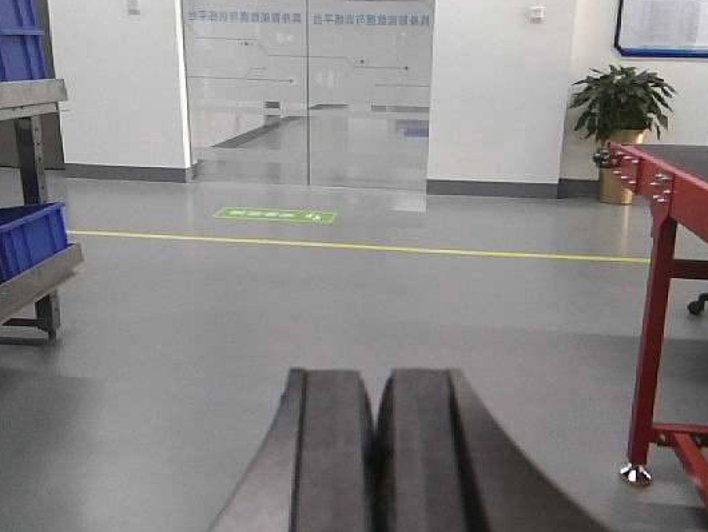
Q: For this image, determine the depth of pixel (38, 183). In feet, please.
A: 7.2ft
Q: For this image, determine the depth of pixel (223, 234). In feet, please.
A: 11.9ft
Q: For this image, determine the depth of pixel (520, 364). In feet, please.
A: 7.1ft
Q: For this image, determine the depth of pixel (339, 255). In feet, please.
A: 10.8ft
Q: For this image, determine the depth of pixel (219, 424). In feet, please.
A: 6.0ft
